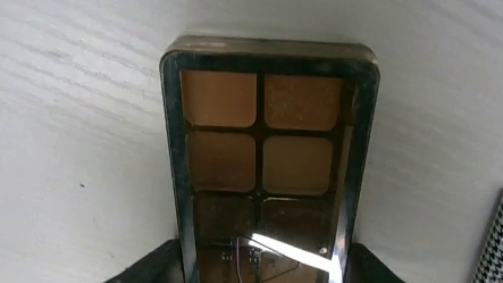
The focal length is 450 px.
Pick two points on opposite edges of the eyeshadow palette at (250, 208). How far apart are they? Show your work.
Physical size ~ 5.0 cm
Endpoints: (176, 205), (354, 214)
Apparent size = sqrt((354 - 176)**2 + (214 - 205)**2) = 178 px
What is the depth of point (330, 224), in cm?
12.6
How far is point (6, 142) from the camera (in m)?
0.128
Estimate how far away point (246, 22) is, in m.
0.108
